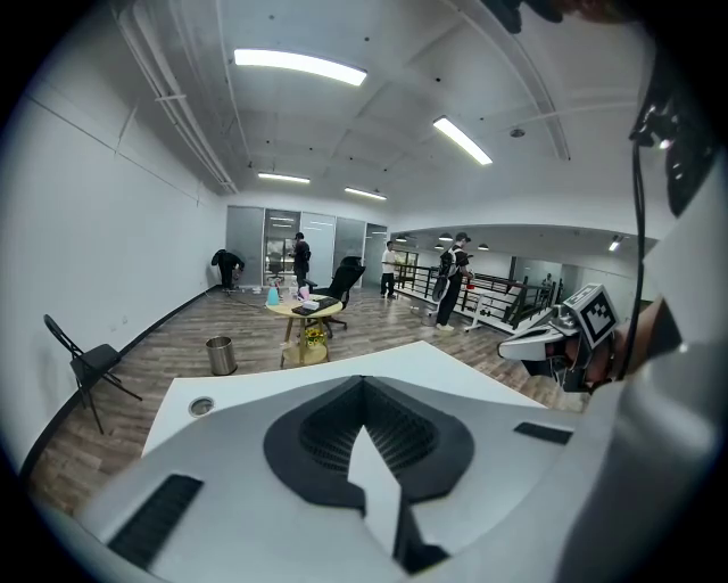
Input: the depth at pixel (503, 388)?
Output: 414 mm.
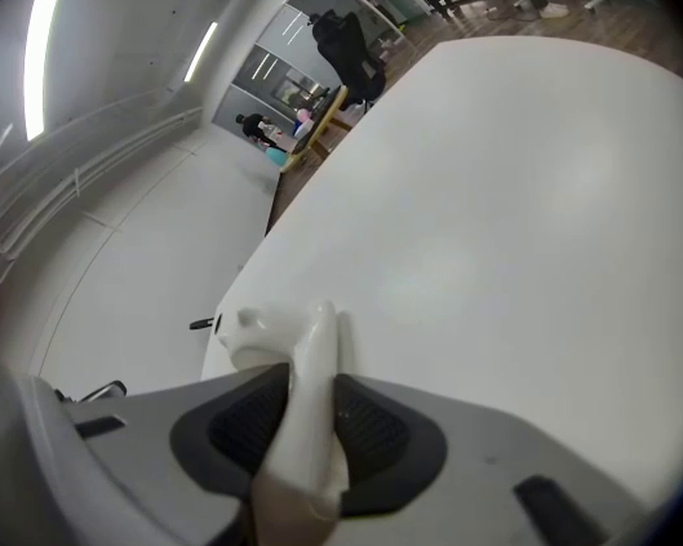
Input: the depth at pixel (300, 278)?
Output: 235 mm.
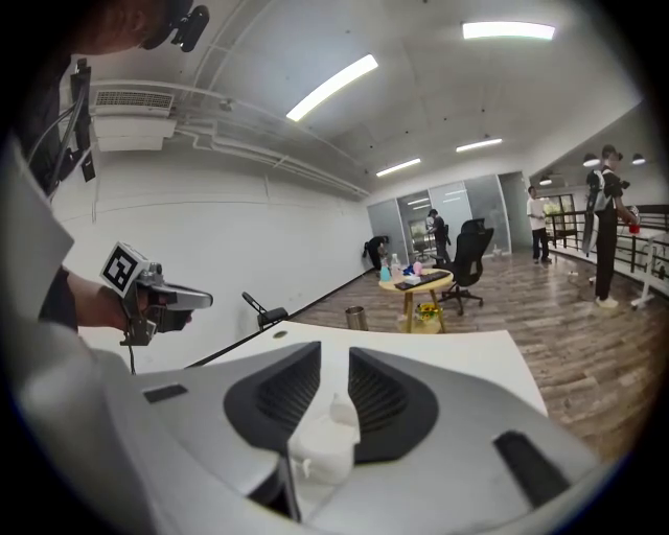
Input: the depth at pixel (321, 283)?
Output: 3515 mm.
